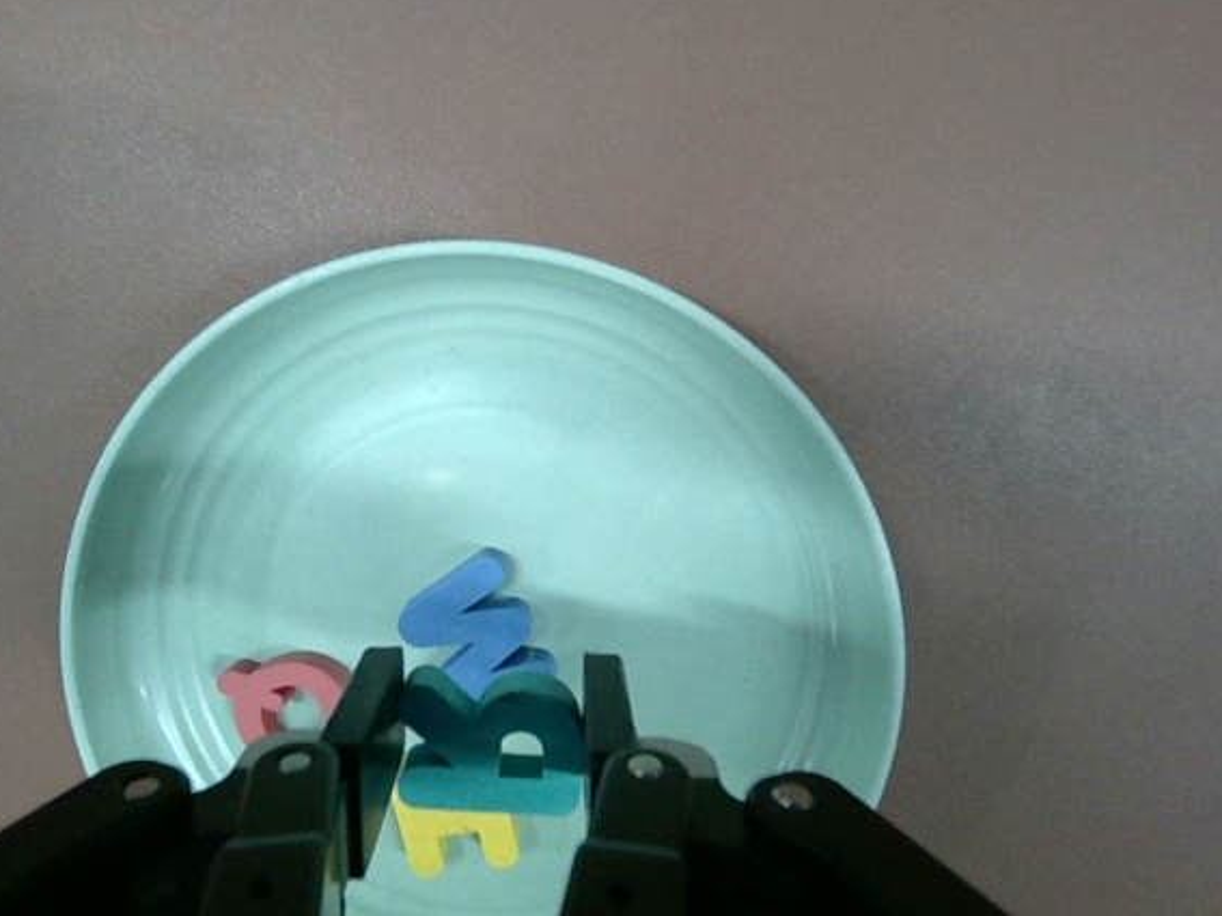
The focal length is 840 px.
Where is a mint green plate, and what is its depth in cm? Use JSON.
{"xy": [410, 408], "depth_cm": 21.0}
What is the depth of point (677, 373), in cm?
19.8
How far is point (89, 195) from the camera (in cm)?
21.4
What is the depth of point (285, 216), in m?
0.211
